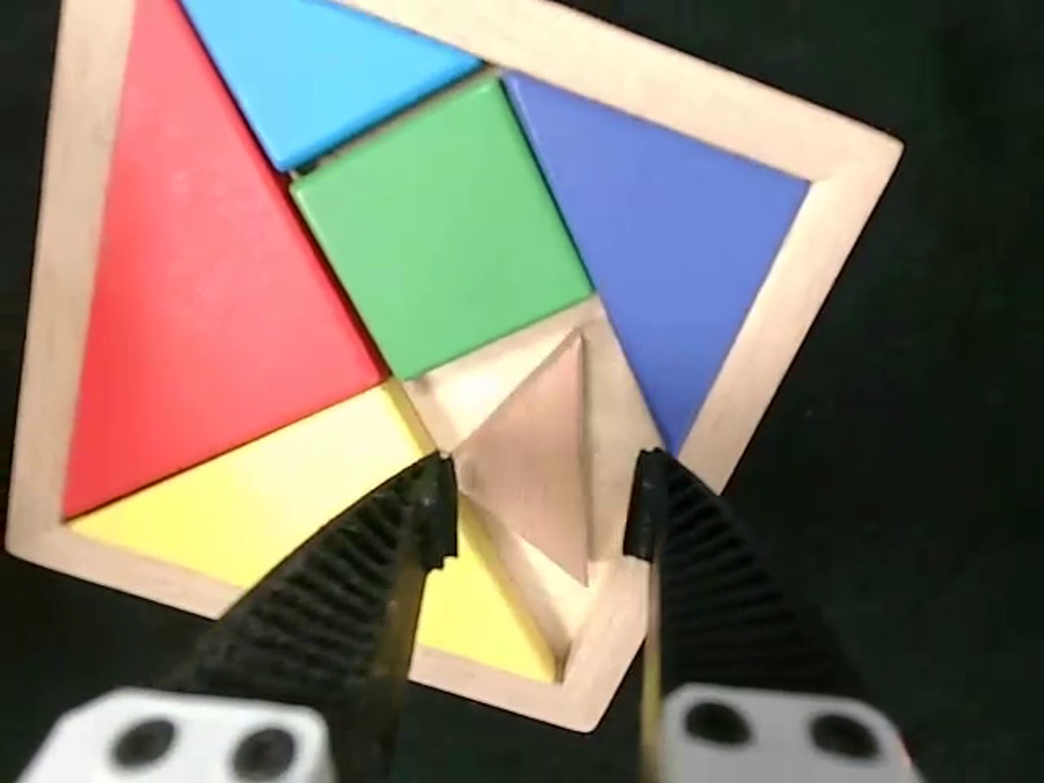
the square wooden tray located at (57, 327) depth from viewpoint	0.126 m
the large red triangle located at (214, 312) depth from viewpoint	0.122 m
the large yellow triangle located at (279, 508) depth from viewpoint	0.136 m
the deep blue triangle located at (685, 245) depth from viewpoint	0.117 m
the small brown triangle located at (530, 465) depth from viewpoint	0.128 m
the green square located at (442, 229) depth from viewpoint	0.115 m
